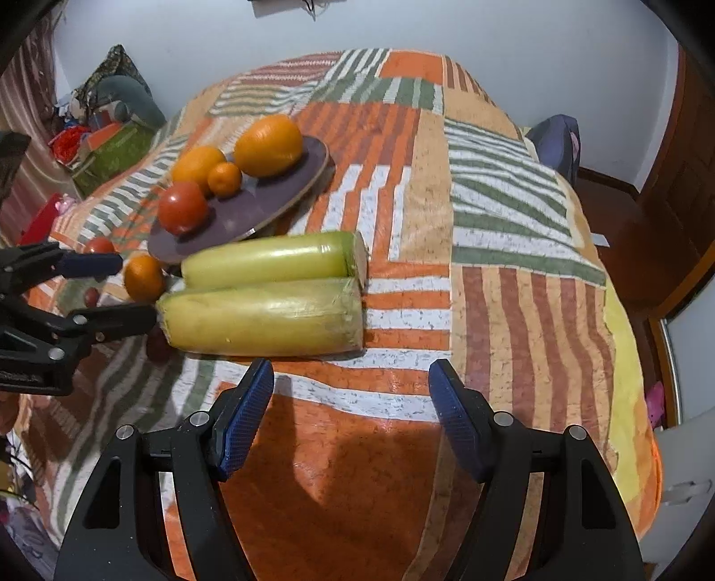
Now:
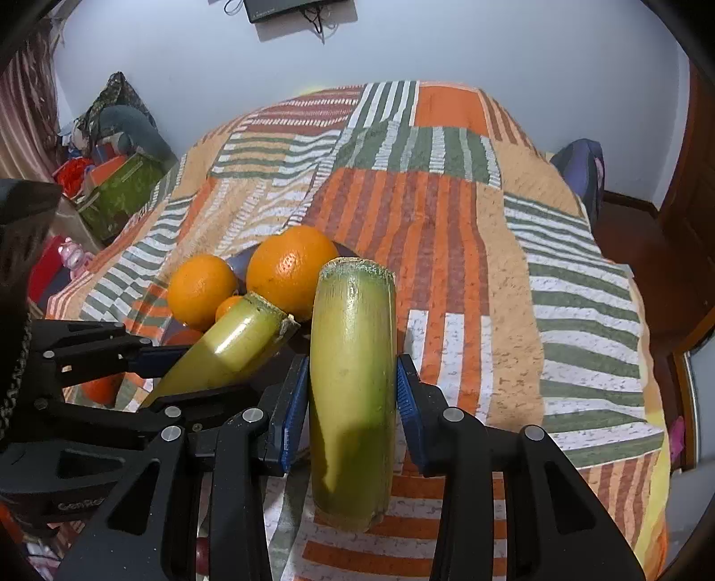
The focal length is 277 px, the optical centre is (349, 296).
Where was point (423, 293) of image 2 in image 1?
[362, 157]
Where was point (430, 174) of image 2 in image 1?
[383, 104]
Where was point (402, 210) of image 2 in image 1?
[357, 124]
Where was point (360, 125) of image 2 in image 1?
[335, 77]
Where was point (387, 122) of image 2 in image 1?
[356, 74]
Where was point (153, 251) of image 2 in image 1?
[154, 175]
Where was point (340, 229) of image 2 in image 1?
hidden
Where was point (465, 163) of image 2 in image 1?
[413, 97]
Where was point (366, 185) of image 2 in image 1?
[332, 111]
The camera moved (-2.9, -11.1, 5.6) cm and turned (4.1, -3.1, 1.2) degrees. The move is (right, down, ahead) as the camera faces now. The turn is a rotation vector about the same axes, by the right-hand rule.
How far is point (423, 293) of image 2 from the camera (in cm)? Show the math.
In image 1: (362, 157)
Lens distortion: too large to triangulate
Estimated depth ≈ 18.7 cm
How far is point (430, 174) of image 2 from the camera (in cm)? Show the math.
In image 1: (383, 104)
Lens distortion: too large to triangulate
Estimated depth ≈ 27.2 cm
